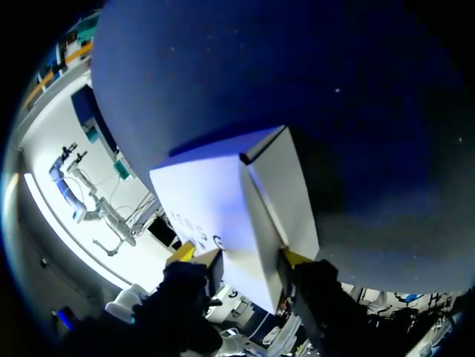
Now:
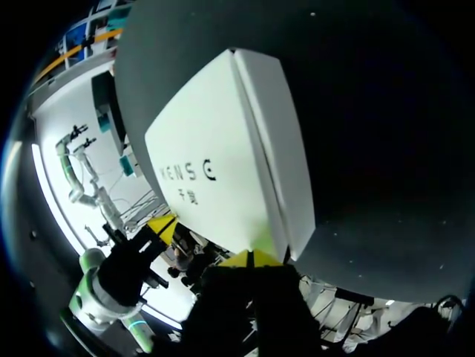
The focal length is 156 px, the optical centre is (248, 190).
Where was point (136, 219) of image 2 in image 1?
[142, 222]
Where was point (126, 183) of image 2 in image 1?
[125, 187]
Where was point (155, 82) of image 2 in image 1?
[144, 117]
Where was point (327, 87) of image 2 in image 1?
[335, 175]
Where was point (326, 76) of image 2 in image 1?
[336, 167]
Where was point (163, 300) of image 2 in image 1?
hidden
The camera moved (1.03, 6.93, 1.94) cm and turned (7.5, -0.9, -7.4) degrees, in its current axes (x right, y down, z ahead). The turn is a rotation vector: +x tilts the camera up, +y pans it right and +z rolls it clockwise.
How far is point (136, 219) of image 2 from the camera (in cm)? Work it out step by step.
Match in image 1: (142, 222)
Lens distortion: too large to triangulate
Estimated depth ≈ 139.8 cm
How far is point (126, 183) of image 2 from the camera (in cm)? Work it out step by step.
Match in image 1: (125, 187)
Lens distortion: too large to triangulate
Estimated depth ≈ 224.7 cm
